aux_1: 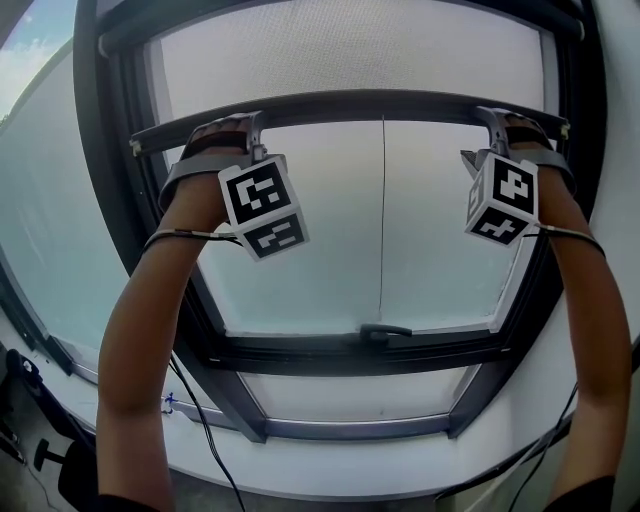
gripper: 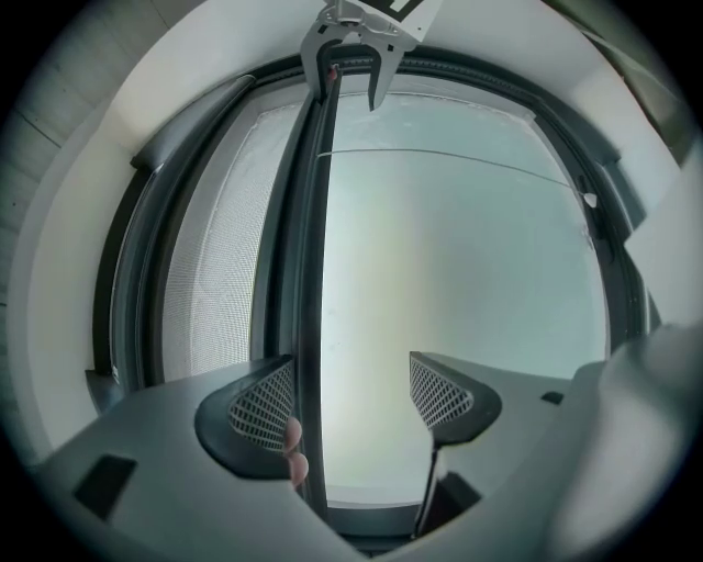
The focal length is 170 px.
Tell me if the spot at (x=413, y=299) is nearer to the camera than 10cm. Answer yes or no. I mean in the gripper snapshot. No
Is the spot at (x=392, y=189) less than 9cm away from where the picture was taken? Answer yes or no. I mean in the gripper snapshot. No
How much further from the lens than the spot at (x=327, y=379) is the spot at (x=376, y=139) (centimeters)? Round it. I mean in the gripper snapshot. 7
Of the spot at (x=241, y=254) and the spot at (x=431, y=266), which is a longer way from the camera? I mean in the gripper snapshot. spot at (x=241, y=254)
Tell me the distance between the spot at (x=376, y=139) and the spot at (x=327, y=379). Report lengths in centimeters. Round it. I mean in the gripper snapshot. 35
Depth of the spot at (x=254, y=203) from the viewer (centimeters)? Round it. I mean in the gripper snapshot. 22
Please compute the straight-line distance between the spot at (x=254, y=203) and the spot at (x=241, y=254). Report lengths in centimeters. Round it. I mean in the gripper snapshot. 8
